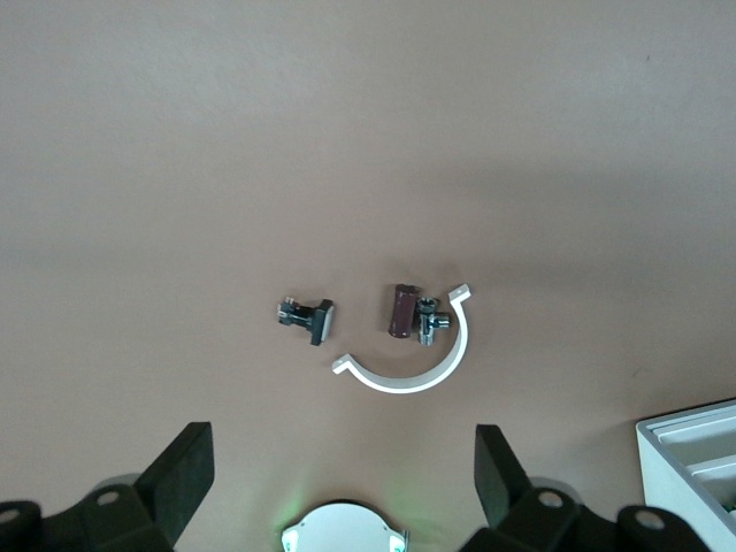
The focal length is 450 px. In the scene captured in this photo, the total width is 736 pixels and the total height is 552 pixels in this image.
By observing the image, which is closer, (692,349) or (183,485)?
(183,485)

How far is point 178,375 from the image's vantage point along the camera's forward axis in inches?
23.46

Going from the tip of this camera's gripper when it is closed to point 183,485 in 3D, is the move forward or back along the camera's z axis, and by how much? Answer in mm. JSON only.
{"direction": "back", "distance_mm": 36}

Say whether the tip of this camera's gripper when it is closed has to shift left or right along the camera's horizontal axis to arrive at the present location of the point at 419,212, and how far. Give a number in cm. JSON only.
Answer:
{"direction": "right", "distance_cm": 6.5}

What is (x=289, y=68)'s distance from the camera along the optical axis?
466 mm

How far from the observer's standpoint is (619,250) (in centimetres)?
53.3

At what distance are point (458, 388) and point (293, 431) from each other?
0.238 metres

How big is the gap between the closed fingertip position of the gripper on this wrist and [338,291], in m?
0.393

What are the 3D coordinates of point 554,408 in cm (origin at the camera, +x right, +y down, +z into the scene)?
(25.3, 17.7, 61.3)

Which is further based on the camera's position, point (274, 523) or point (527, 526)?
point (274, 523)

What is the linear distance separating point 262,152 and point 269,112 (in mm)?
44

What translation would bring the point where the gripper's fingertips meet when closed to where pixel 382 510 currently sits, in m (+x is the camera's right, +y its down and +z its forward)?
(0.027, 0.288, 0.513)

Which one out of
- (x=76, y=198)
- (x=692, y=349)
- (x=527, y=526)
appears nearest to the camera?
(x=527, y=526)

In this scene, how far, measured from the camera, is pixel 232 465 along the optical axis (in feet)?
2.124

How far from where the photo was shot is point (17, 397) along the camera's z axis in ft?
1.992

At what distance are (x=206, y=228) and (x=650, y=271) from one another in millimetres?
540

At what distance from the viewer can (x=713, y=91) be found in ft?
1.547

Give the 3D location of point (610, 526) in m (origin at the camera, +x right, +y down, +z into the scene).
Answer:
(0.055, 0.057, 0.102)

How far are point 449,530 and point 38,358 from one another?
2.107 ft

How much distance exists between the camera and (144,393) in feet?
1.988

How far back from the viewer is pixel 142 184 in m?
0.508

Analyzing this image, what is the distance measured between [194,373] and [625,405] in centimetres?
58.8

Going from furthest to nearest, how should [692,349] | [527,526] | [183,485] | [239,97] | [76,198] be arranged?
[692,349] → [76,198] → [239,97] → [183,485] → [527,526]

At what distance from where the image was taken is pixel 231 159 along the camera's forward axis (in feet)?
1.633

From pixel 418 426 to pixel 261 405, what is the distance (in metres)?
0.219

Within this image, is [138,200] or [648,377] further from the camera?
[648,377]

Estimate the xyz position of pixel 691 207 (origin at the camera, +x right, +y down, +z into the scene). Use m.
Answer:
(0.373, -0.086, 0.515)
